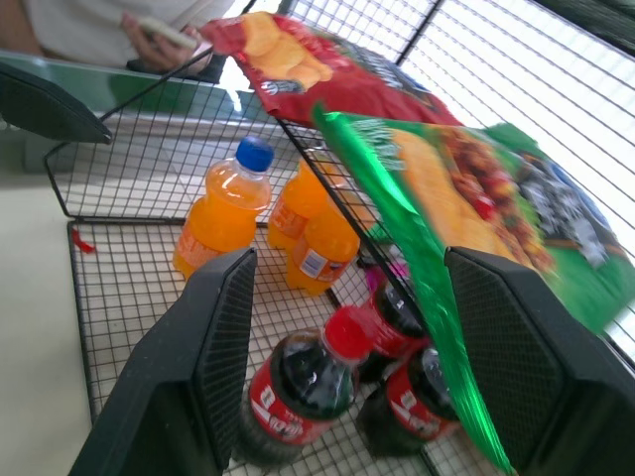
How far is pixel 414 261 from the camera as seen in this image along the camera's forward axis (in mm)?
138

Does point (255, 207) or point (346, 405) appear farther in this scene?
point (255, 207)

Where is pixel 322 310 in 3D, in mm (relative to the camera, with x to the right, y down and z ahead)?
(8, 83, 434)

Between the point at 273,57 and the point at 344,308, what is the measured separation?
0.17 m

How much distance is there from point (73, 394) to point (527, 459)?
0.29m

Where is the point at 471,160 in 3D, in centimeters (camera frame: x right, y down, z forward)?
(8.1, -3.9, 20.2)

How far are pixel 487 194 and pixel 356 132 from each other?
0.240 feet

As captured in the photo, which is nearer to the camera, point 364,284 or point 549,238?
point 549,238

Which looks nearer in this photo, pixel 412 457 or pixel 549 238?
pixel 549 238

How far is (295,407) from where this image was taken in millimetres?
231

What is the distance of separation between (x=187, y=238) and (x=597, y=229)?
305 millimetres

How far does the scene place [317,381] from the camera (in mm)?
231

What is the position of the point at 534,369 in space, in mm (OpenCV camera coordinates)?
(36, 22, 64)

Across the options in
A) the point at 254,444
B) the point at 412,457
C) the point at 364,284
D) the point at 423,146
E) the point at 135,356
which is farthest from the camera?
the point at 364,284

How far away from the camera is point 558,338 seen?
0.203 feet

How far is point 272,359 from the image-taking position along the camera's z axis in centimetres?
24.8

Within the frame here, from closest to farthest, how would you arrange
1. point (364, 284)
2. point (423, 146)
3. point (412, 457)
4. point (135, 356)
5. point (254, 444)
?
point (135, 356)
point (423, 146)
point (254, 444)
point (412, 457)
point (364, 284)

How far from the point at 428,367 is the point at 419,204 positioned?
0.18 m

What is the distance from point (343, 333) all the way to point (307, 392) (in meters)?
0.04

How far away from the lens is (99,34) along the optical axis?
0.82 m

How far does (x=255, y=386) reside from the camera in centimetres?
25.4

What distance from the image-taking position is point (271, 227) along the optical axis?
458 millimetres

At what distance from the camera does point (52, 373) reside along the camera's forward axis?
0.27 m
